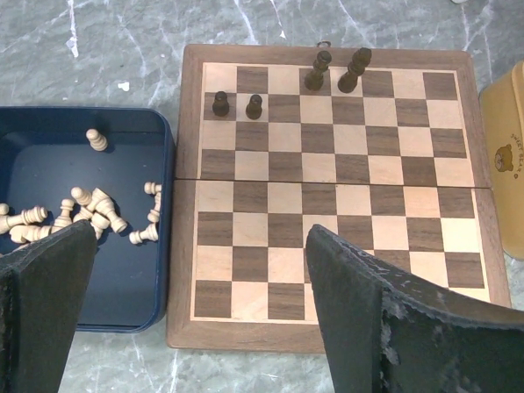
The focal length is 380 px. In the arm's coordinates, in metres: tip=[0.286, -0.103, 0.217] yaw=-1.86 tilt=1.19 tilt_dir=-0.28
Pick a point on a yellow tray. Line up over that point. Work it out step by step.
Yellow tray: pixel (517, 101)
Spot straight below the gripper: (208, 269)
Error right in the picture: about 0.278 m
Error up in the picture: about 0.150 m
Picture right, in the arm's axes = (cos(yaw), sin(yaw)) = (cos(-1.86), sin(-1.86)) = (-0.285, -0.958)
Picture up, in the arm's axes = (-sin(yaw), cos(yaw)) = (0.958, -0.285)
Move = error right * picture right + error up * picture up = 0.278 * (-0.285, -0.958) + 0.150 * (0.958, -0.285) = (0.064, -0.309) m
Target = tip + move = (0.286, -0.103) + (0.064, -0.309) = (0.350, -0.412) m
Distance to move = sqrt(0.064^2 + (-0.309)^2) = 0.316 m
Already lined up (within 0.02 m)? 0.316 >= 0.02, so no
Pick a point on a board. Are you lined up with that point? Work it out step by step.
Board: pixel (359, 162)
Spot straight below the gripper: (208, 269)
Error right in the picture: about 0.137 m
Error up in the picture: about 0.098 m
Picture right, in the arm's axes = (cos(yaw), sin(yaw)) = (cos(-1.86), sin(-1.86)) = (-0.285, -0.958)
Picture up, in the arm's axes = (-sin(yaw), cos(yaw)) = (0.958, -0.285)
Move = error right * picture right + error up * picture up = 0.137 * (-0.285, -0.958) + 0.098 * (0.958, -0.285) = (0.055, -0.159) m
Target = tip + move = (0.286, -0.103) + (0.055, -0.159) = (0.341, -0.262) m
Distance to move = sqrt(0.055^2 + (-0.159)^2) = 0.168 m
Lined up (within 0.02 m)? 0.168 >= 0.02, so no
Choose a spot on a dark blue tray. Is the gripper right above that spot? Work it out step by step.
Dark blue tray: pixel (25, 156)
Spot straight below the gripper: (208, 269)
Error right in the picture: about -0.186 m
Error up in the picture: about 0.110 m
Picture right, in the arm's axes = (cos(yaw), sin(yaw)) = (cos(-1.86), sin(-1.86)) = (-0.285, -0.958)
Picture up, in the arm's axes = (-sin(yaw), cos(yaw)) = (0.958, -0.285)
Move = error right * picture right + error up * picture up = -0.186 * (-0.285, -0.958) + 0.110 * (0.958, -0.285) = (0.158, 0.147) m
Target = tip + move = (0.286, -0.103) + (0.158, 0.147) = (0.444, 0.044) m
Distance to move = sqrt(0.158^2 + 0.147^2) = 0.216 m
Lined up (within 0.02 m)? 0.216 >= 0.02, so no
